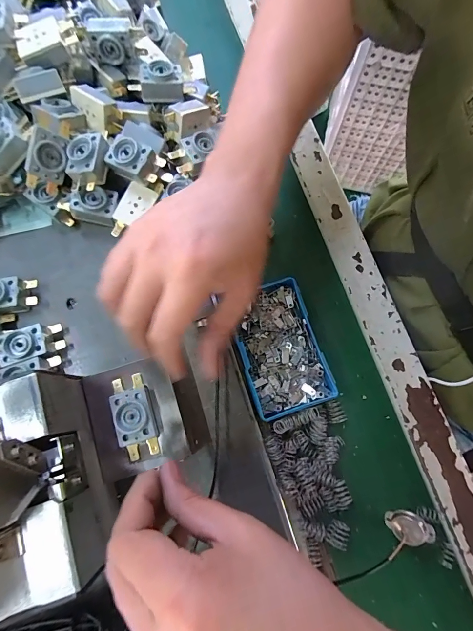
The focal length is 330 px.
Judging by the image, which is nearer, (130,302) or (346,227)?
(130,302)

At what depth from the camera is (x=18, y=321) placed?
29.6 centimetres

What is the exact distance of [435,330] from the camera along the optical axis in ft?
1.042

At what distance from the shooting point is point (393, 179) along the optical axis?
1072mm

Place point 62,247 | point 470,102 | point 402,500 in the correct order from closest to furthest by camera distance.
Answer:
1. point 470,102
2. point 402,500
3. point 62,247

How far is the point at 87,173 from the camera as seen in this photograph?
282 mm

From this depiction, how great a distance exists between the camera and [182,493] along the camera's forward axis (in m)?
0.182

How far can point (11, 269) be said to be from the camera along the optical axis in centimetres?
30.9

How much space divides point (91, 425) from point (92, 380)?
1.36 inches

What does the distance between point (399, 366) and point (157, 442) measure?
0.225 metres

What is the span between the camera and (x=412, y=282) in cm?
33.2

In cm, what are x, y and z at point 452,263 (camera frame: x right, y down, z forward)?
(18.7, -4.4, 29.0)

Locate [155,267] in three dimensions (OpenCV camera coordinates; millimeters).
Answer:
(-44, -26, 185)

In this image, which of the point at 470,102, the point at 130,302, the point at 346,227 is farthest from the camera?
the point at 346,227

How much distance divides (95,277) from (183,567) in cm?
24.3

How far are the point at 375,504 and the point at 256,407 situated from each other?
13.4cm

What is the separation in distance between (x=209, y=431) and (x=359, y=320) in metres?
0.176

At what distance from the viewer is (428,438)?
29.4 centimetres

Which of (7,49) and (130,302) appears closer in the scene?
(130,302)

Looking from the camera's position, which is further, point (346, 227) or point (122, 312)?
point (346, 227)

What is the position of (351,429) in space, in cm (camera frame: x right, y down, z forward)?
(10.5, 10.5, 30.0)

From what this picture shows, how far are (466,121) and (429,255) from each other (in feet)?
0.374

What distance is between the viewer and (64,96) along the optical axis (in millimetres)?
303
